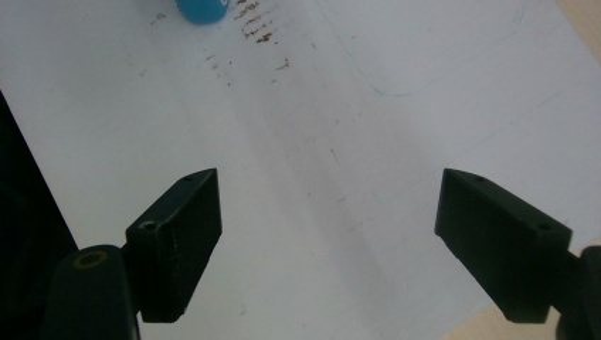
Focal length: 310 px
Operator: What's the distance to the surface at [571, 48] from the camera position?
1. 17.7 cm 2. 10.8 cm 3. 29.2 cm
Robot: 3. 29.2 cm
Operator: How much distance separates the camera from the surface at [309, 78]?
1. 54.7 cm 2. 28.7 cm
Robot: 2. 28.7 cm
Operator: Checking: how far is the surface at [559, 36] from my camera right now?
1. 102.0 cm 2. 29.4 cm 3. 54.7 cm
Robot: 2. 29.4 cm
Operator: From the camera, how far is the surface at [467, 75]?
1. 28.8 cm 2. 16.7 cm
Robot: 1. 28.8 cm
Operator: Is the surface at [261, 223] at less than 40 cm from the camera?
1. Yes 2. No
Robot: 1. Yes
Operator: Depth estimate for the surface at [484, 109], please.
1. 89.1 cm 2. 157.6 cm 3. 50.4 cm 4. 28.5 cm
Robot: 4. 28.5 cm
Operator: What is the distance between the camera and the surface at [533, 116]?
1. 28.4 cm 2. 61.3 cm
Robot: 1. 28.4 cm
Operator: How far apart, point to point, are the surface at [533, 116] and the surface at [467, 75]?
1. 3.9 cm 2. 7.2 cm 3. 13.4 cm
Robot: 2. 7.2 cm
